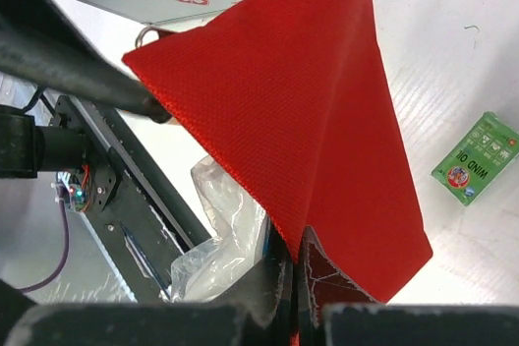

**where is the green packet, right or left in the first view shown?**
Right

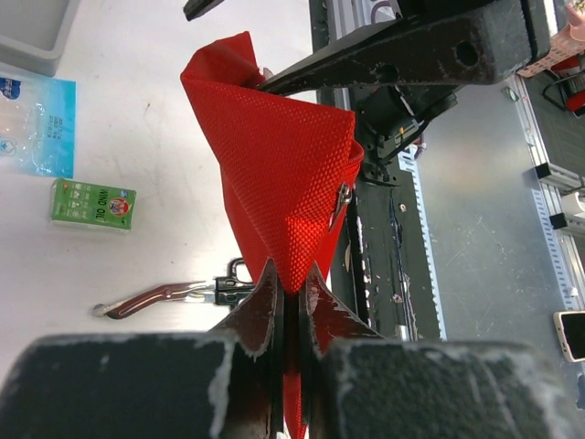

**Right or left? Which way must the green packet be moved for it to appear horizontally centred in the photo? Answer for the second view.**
Right

